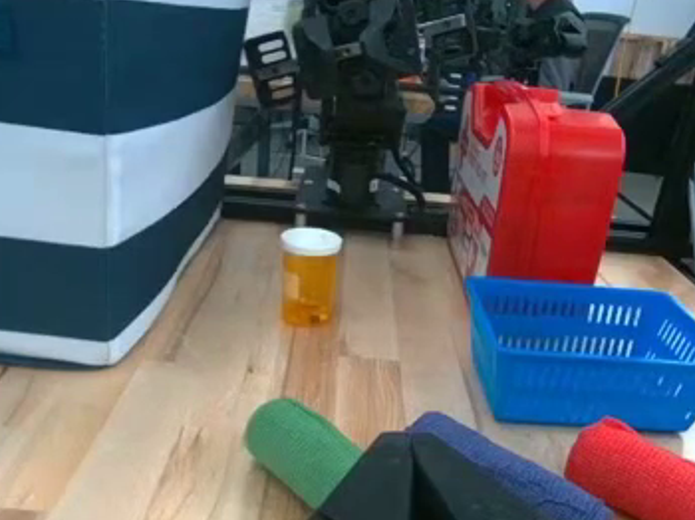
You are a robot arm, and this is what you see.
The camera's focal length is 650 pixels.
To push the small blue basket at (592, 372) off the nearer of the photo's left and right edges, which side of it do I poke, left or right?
left
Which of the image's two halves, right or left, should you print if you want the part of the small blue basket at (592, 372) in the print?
right
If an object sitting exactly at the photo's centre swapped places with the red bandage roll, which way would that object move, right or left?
right
